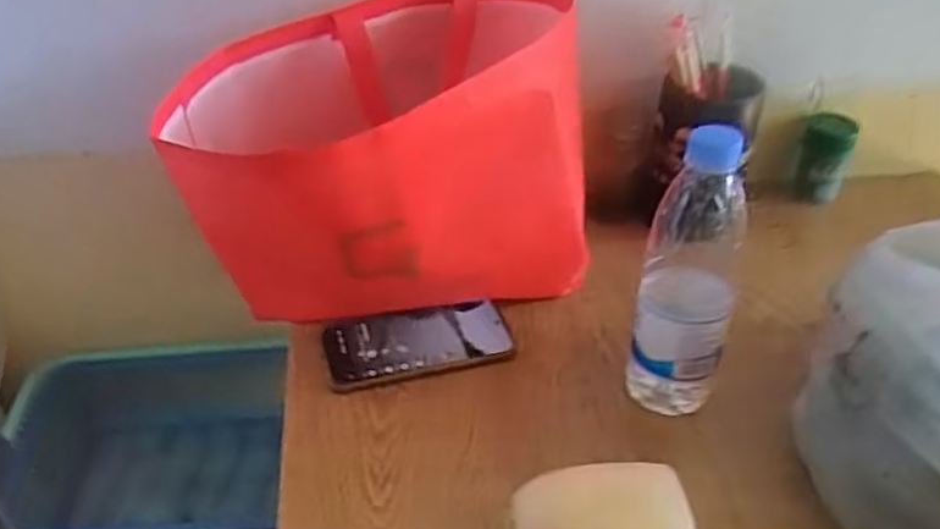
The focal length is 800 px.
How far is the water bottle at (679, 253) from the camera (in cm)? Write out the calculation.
Edge pixels: (720, 125), (661, 414)
Physical size ≈ 22.0 cm
Size in the image = √((720 − 661)² + (414 − 125)²) = 295 px
Depth = focal length × physical size ÷ size in the image = 800 × 22.0 ÷ 295 = 59.7 cm
